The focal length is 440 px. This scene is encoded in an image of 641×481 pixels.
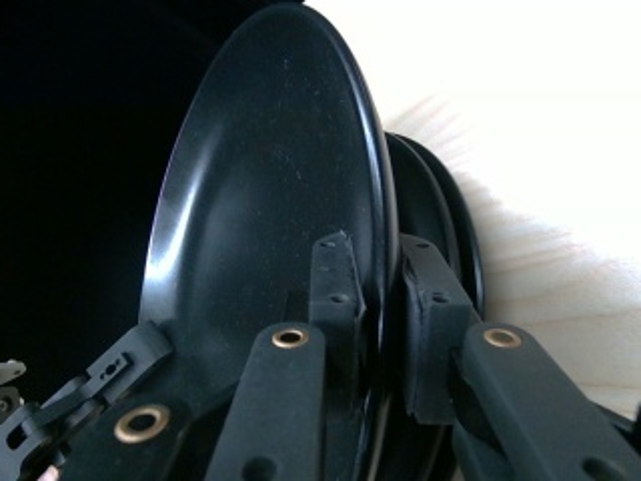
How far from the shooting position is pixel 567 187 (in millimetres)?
150

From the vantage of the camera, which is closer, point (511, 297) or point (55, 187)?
point (511, 297)

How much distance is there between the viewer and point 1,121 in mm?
1173

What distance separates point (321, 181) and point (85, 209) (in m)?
1.32

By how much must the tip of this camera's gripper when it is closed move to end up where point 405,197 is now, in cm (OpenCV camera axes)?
(1.8, -2.4, 4.0)

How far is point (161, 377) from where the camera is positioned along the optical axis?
223mm

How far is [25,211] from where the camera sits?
1.20 m

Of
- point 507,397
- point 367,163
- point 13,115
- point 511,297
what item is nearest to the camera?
point 507,397

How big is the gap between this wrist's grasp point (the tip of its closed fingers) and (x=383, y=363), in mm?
33

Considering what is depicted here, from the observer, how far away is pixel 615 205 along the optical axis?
135 mm

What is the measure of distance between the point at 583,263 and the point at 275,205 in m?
0.12

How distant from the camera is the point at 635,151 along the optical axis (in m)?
0.14

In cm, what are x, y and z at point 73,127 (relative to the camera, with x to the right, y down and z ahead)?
(-71.2, -32.7, 126.4)

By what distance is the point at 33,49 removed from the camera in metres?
1.20

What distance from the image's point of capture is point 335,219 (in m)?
0.14

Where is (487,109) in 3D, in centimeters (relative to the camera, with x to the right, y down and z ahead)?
(7.5, -5.9, 19.2)

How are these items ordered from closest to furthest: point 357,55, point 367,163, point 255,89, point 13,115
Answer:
1. point 367,163
2. point 255,89
3. point 357,55
4. point 13,115

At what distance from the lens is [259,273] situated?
0.19 meters

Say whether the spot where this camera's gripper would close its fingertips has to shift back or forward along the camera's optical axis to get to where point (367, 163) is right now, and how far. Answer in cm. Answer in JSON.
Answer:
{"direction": "back", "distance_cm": 1.9}

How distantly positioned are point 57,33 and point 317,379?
1.51m

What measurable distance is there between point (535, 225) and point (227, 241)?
14.1 cm

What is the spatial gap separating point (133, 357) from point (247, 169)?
0.11 meters

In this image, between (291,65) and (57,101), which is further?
(57,101)

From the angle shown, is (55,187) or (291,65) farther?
(55,187)

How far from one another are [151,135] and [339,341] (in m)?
1.46

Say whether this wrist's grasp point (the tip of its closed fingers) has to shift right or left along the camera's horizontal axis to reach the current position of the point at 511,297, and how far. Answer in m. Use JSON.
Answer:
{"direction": "right", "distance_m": 0.057}

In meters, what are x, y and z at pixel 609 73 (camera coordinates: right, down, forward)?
(0.103, -0.060, 0.151)
